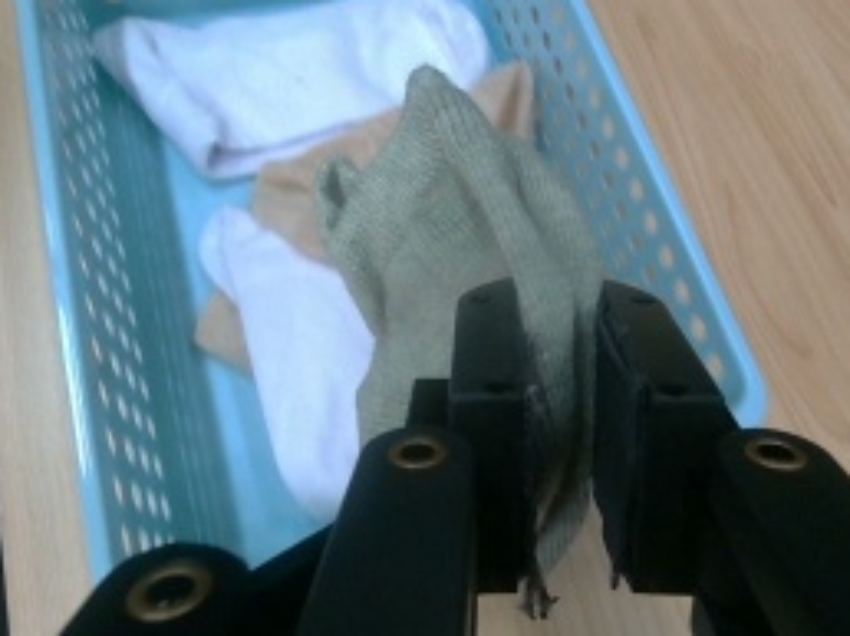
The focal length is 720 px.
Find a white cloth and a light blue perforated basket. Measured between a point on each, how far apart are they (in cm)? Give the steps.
White cloth: pixel (258, 84), depth: about 33.5 cm
Light blue perforated basket: pixel (179, 482), depth: about 26.8 cm
Offset across the image: about 17.1 cm
Depth offset = 33.5 - 26.8 = 6.7 cm
Total distance = sqrt(offset across the image^2 + depth offset^2) = sqrt(17.1^2 + 6.7^2) = 18.4 cm
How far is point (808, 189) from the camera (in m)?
0.39
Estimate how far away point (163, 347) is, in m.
0.29
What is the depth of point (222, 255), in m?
0.30
